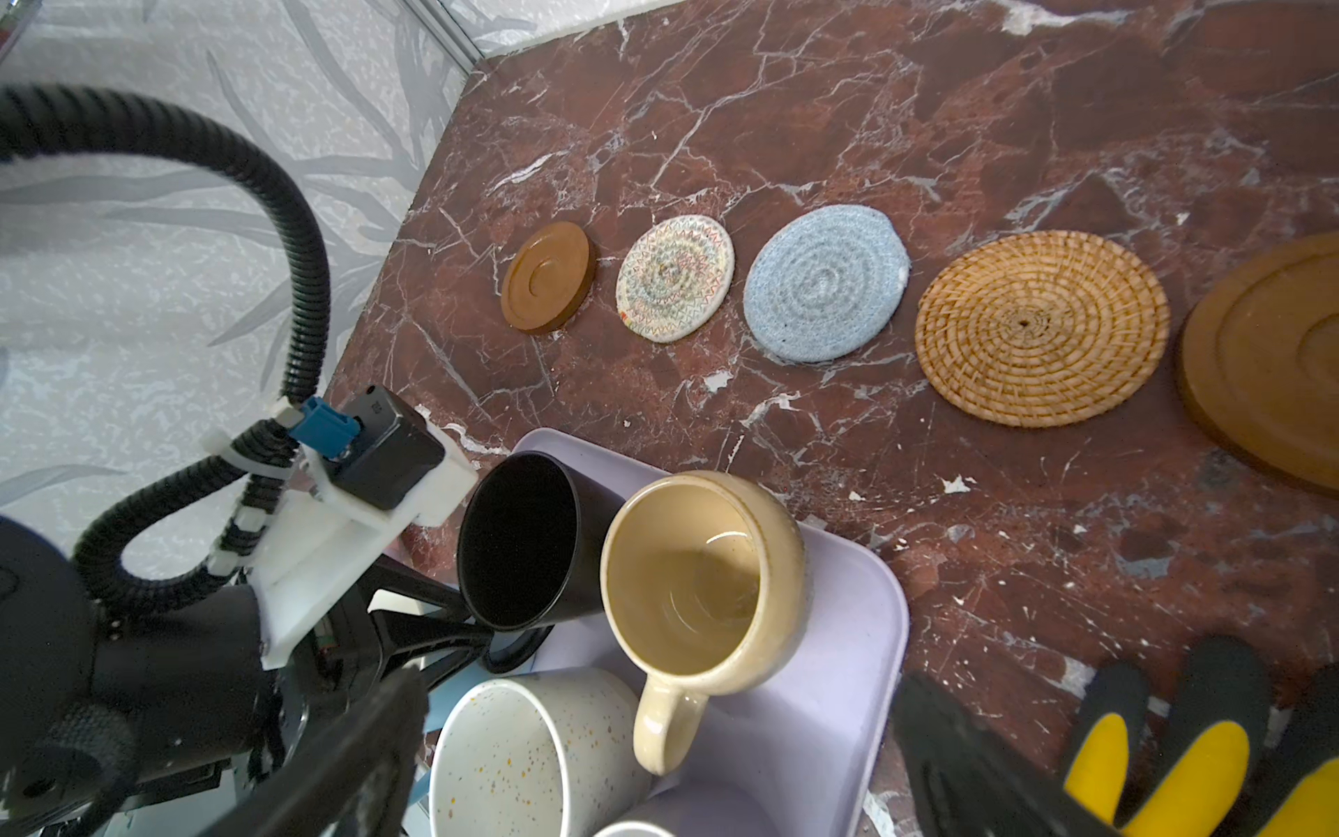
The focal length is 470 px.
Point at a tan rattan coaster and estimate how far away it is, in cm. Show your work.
Pixel: (1043, 318)
Edges: (1023, 234), (1061, 424)
Size in pixels = √((1061 − 1023)² + (424 − 234)²) = 194 px
True size ≈ 10.4 cm
Distance = focal length × true size ÷ size in pixels = 470 × 10.4 ÷ 194 = 25.2 cm
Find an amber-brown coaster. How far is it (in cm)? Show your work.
Pixel: (551, 274)
Edges: (521, 330), (577, 226)
Size in pixels = √((577 − 521)² + (330 − 226)²) = 118 px
True size ≈ 10.8 cm
Distance = focal length × true size ÷ size in pixels = 470 × 10.8 ÷ 118 = 43.0 cm
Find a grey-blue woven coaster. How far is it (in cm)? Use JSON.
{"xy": [825, 289], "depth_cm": 31.3}
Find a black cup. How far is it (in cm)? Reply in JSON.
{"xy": [541, 513], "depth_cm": 30.2}
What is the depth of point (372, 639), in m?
0.18
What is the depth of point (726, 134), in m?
0.41
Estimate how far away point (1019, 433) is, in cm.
24.5
